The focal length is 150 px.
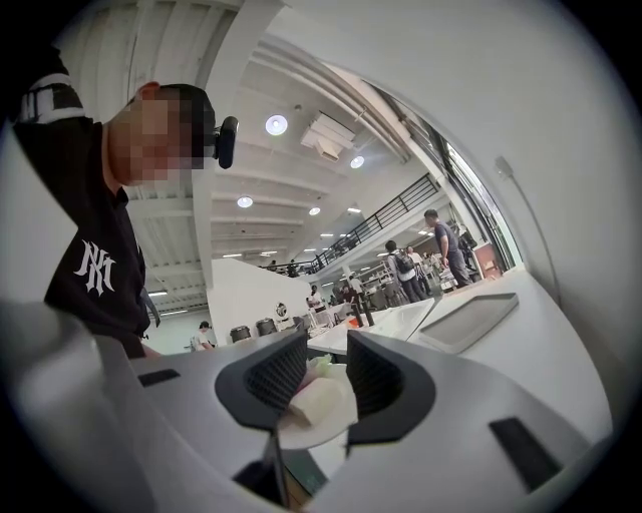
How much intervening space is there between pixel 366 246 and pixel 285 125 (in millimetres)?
4118

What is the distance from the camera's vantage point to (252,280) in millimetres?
4598

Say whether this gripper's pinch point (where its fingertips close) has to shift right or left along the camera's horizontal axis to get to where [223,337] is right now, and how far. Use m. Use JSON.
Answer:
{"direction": "left", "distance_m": 2.721}

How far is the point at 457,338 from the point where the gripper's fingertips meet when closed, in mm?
571

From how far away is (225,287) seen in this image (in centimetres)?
397.0

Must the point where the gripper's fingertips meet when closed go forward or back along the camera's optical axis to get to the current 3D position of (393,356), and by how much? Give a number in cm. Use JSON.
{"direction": "back", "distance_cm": 3.7}

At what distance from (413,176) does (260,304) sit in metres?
6.137

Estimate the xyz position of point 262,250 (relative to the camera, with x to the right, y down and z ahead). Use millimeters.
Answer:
(-2821, -331, 6401)

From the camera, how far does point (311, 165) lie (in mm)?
4097

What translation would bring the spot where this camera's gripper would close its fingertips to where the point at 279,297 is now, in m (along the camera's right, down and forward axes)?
(-1.538, 1.224, 4.700)

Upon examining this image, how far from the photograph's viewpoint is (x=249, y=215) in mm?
4841

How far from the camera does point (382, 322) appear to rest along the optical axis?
94.4 centimetres

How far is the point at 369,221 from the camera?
5041mm

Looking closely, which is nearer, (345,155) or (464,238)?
(464,238)

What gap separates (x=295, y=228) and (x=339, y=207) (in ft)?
6.995

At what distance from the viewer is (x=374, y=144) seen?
12.619ft

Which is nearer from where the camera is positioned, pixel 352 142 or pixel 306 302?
pixel 352 142

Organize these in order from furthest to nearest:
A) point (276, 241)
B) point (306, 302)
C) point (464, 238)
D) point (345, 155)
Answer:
1. point (276, 241)
2. point (306, 302)
3. point (345, 155)
4. point (464, 238)

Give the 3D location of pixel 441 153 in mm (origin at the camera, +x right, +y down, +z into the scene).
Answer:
(1853, -1683, 1791)

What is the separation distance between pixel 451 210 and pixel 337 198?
3.897 meters

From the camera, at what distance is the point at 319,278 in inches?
242.79

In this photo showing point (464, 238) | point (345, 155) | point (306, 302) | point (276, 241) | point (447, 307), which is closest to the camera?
point (447, 307)

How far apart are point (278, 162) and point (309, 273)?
14.044ft

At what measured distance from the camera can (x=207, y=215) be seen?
1.442 meters

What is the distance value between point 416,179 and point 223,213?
617.6 cm

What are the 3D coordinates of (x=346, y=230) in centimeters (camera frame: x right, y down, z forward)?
(77.9, -105.5, 572.1)

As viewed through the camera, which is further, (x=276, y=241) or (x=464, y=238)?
(x=276, y=241)
